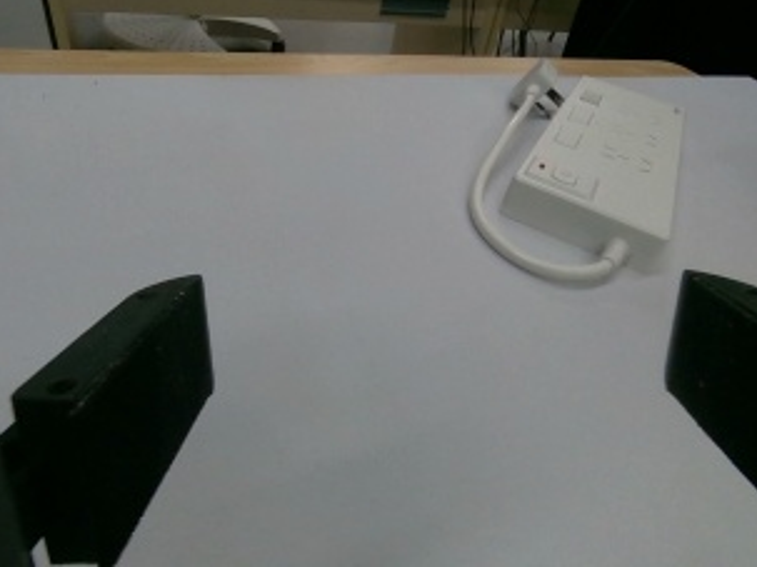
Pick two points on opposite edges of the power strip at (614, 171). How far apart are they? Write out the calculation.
True size ≈ 8.6 cm
Opposite edges: (534, 145), (676, 192)
Apparent size = √((676 − 534)² + (192 − 145)²) = 150 px
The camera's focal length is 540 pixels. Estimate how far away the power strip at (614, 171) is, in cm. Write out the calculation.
Depth = focal length × true size / apparent size = 540 × 8.6 / 150 = 31.0 cm
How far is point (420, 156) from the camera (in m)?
0.346
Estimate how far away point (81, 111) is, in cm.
31.8
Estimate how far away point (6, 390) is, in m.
0.177
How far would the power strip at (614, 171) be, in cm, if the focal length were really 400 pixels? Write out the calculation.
Depth = focal length × true size / apparent size = 400 × 8.6 / 150 = 22.9 cm
